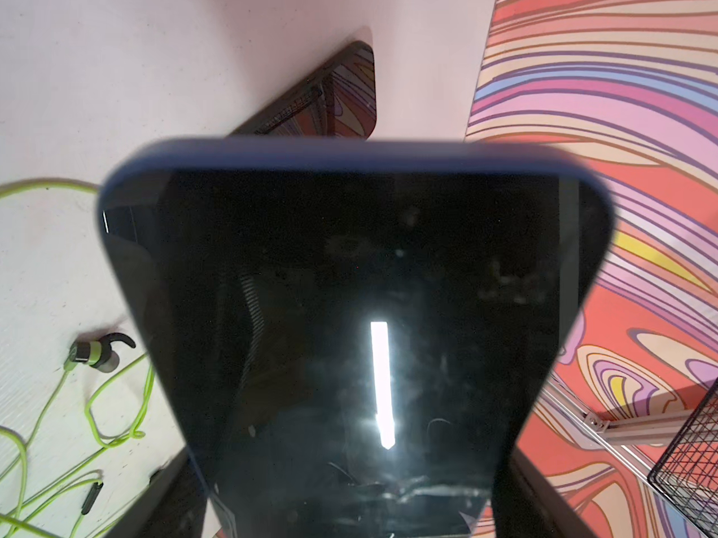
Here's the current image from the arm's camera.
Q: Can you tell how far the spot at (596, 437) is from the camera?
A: 32 in.
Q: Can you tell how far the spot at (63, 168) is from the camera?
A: 6 in.
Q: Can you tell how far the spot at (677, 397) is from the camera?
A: 24 in.
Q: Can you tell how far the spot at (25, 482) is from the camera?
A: 9 in.
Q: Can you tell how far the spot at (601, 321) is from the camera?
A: 24 in.
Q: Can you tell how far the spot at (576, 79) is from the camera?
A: 15 in.
